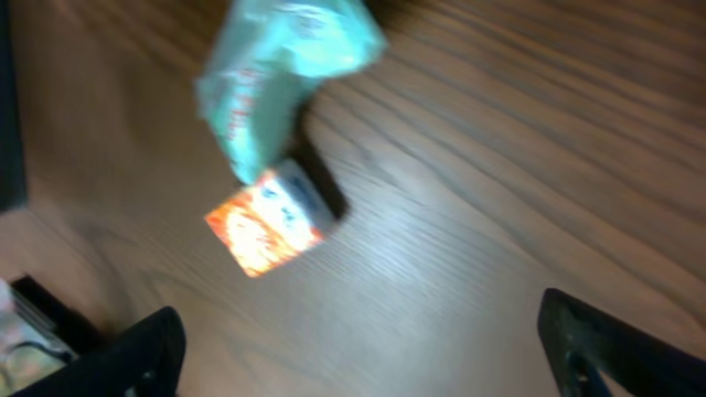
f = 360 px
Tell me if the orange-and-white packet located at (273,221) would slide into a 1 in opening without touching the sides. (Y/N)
N

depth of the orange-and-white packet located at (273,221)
8.5 in

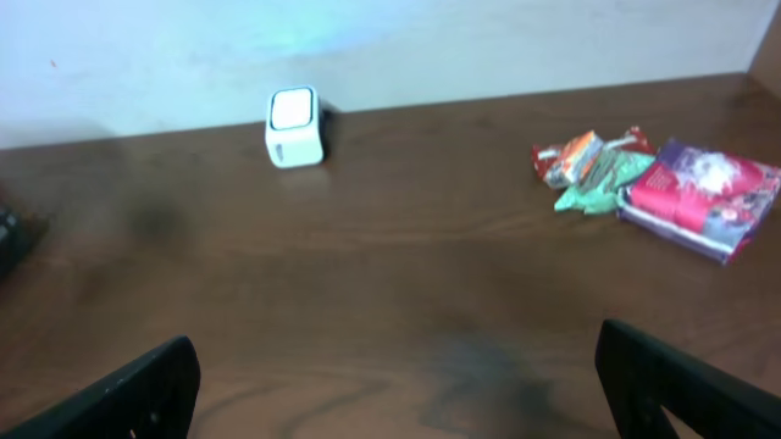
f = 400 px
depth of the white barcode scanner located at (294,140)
24.5 in

